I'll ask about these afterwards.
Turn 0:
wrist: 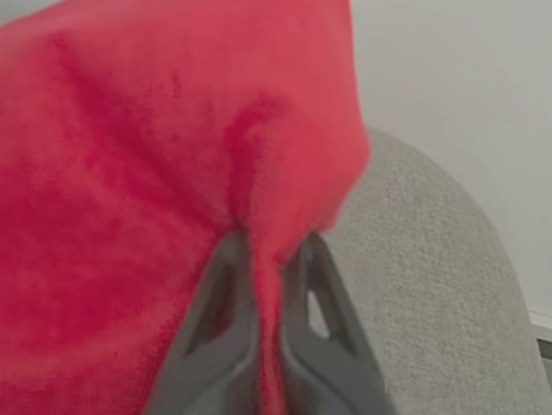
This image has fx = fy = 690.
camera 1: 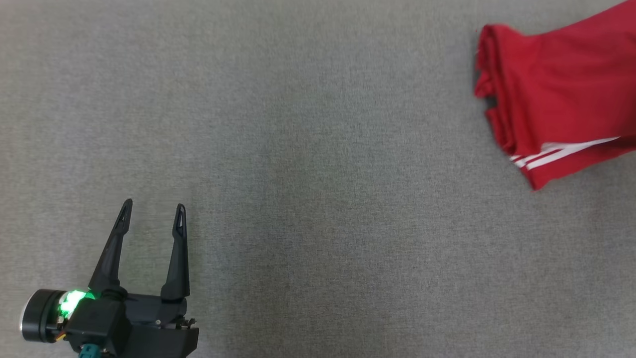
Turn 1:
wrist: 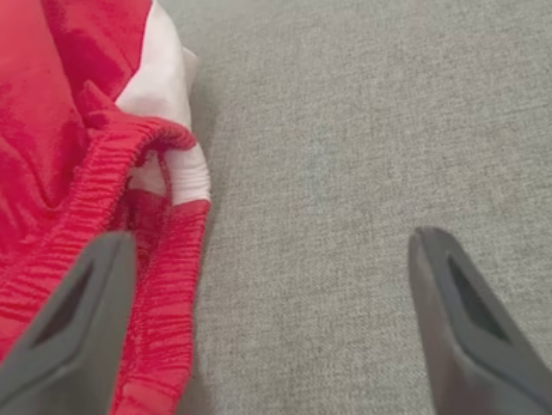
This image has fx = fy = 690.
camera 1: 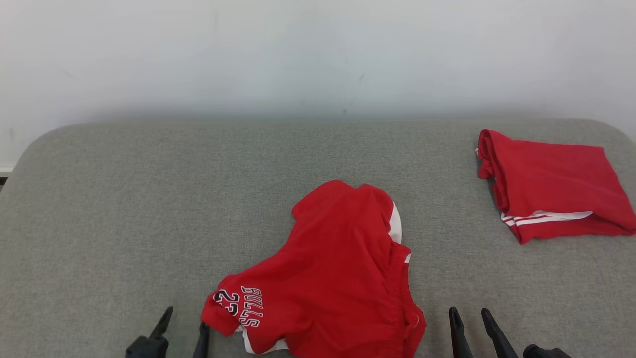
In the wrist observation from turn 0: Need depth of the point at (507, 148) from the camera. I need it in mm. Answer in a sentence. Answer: Looking through the camera, the point at (507, 148) is about 480 mm away.
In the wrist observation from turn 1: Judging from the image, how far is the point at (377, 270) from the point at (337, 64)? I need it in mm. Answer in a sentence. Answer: Taking depth into account, the point at (377, 270) and the point at (337, 64) are 112 mm apart.
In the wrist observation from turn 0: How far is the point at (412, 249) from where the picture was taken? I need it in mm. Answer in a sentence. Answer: The picture puts the point at (412, 249) at a depth of 277 mm.
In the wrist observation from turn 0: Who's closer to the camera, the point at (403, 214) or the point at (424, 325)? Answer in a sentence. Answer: Weighing the point at (403, 214) against the point at (424, 325) for camera distance, the nearer is the point at (424, 325).
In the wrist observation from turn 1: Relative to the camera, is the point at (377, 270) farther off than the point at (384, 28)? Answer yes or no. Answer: No.
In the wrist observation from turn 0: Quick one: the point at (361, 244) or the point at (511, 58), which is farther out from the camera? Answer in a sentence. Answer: Of the point at (511, 58) and the point at (361, 244), the one with the larger depth is the point at (511, 58).
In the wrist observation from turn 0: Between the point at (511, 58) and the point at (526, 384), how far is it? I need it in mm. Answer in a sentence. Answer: distance from the point at (526, 384) to the point at (511, 58) is roughly 236 mm
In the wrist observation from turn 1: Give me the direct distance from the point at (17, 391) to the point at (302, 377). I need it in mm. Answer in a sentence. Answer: The distance separating the point at (17, 391) and the point at (302, 377) is roughly 103 mm.
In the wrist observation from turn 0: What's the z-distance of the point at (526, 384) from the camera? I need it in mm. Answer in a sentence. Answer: The distance between the lens and the point at (526, 384) is 263 mm.
